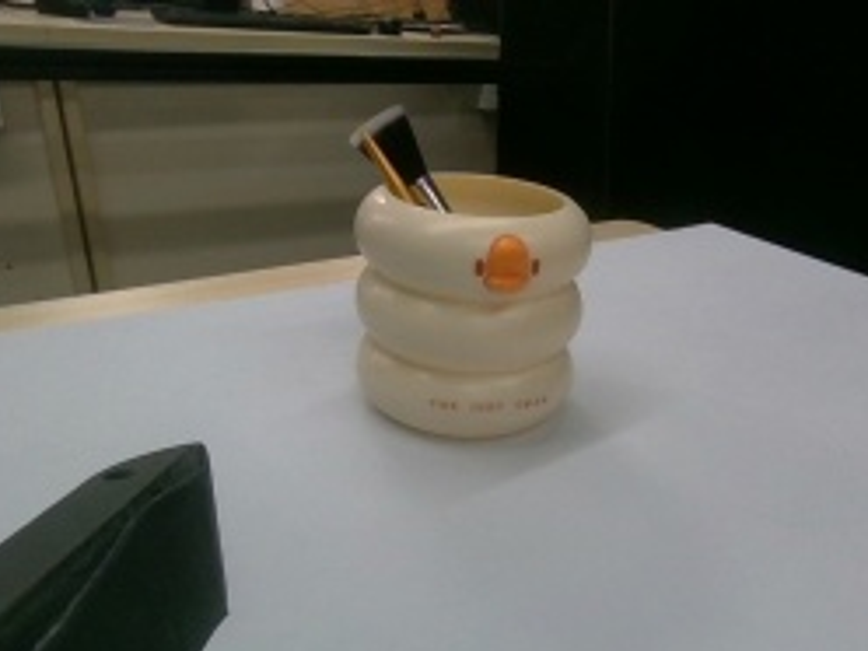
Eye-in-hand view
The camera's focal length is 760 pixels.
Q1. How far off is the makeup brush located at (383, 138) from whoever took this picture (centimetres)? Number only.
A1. 31.9

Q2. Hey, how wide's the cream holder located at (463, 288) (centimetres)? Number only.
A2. 9.5

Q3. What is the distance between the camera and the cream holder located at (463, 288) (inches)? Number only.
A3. 11.7

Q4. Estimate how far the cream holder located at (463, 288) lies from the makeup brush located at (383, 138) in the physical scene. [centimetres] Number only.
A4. 7.9

